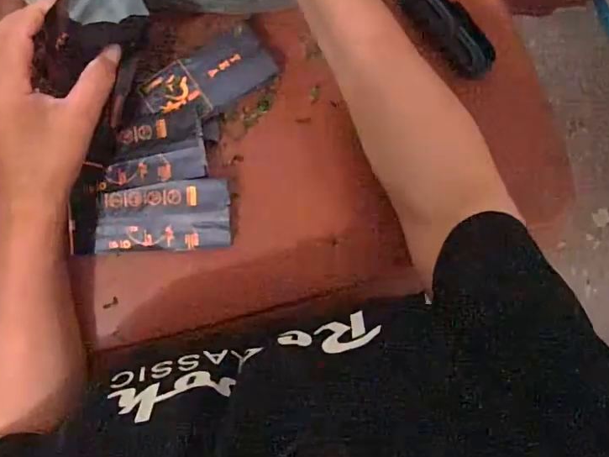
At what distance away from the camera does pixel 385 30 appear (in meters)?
0.341

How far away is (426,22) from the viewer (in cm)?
49.5

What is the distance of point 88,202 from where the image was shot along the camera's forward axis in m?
0.390

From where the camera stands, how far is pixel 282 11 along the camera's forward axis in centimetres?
43.8

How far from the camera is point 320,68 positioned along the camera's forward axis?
0.448 metres

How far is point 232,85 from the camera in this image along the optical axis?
0.407 meters

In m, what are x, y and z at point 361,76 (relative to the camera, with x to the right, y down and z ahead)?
(0.045, -0.107, 0.362)

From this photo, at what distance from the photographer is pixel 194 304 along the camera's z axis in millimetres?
413

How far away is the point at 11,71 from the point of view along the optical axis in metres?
0.278

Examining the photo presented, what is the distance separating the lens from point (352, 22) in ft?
1.118

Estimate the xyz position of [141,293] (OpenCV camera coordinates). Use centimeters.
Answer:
(-13.1, 5.3, 40.1)

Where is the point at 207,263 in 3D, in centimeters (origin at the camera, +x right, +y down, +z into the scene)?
(-7.9, 2.8, 41.3)
